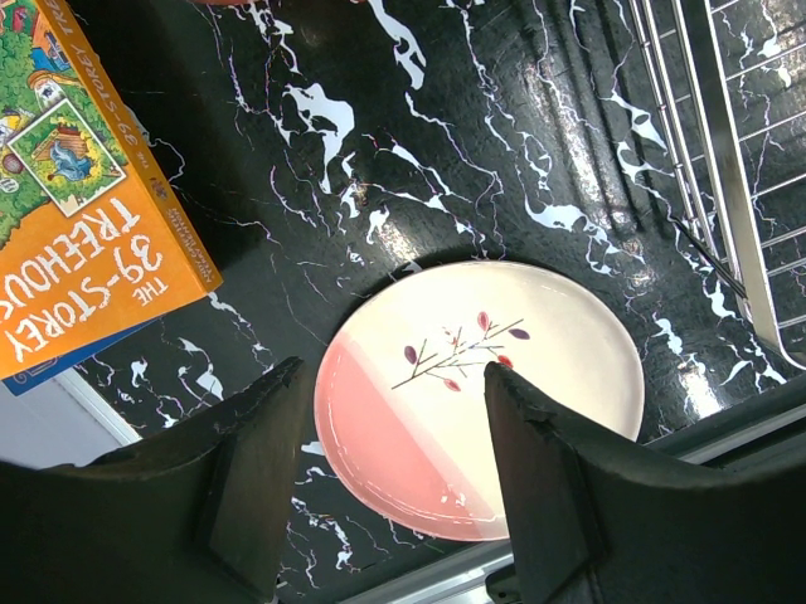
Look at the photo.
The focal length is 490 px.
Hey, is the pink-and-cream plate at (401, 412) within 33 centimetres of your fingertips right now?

yes

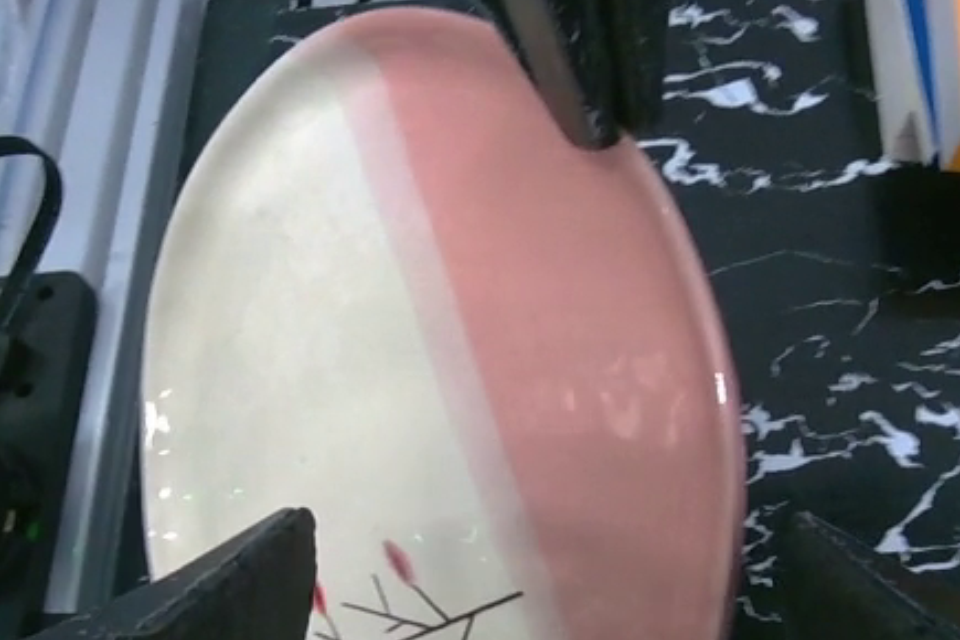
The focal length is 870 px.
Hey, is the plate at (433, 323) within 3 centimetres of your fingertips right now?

no

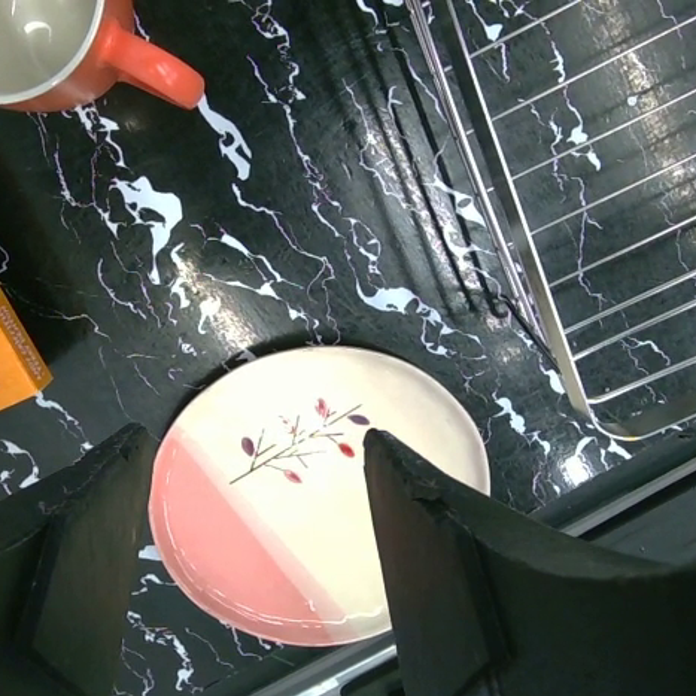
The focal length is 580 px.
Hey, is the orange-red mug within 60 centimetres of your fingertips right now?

yes

